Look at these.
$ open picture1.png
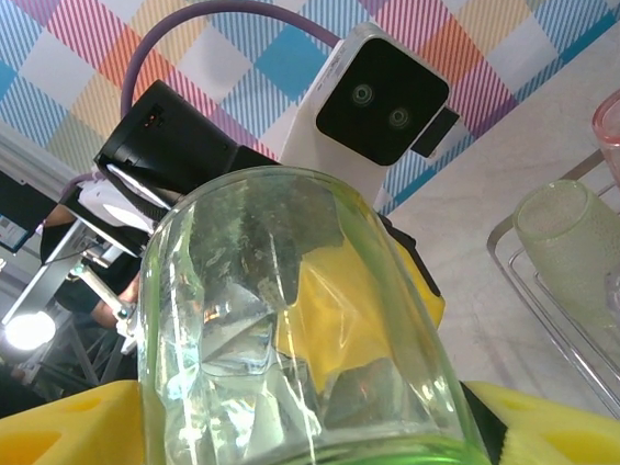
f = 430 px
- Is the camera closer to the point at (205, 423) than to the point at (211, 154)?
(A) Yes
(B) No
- (A)
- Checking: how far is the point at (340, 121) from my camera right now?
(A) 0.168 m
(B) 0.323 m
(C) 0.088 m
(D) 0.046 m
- (A)
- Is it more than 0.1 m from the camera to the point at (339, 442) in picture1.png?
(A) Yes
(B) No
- (B)
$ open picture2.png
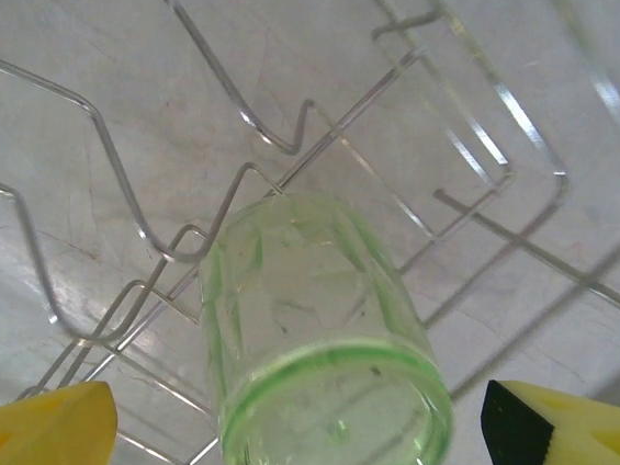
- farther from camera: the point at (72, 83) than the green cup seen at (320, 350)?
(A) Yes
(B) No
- (A)
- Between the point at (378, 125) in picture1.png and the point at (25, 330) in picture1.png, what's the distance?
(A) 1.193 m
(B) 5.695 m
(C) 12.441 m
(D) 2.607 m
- (A)
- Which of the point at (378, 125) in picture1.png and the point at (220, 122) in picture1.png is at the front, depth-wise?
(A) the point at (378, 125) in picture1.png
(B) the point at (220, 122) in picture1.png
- (A)
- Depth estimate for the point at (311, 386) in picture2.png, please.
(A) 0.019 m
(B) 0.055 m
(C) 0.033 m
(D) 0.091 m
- (D)
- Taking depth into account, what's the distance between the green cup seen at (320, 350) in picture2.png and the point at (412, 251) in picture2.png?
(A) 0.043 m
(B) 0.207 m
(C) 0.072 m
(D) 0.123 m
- (D)
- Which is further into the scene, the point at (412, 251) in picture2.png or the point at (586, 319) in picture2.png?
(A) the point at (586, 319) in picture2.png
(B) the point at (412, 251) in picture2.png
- (A)
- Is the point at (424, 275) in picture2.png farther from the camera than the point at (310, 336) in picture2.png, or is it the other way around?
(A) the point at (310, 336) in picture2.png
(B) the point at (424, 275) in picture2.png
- (B)
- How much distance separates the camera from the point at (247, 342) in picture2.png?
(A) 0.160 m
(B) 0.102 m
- (B)
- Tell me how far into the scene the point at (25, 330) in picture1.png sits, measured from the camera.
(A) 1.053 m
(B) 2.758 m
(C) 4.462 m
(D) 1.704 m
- (A)
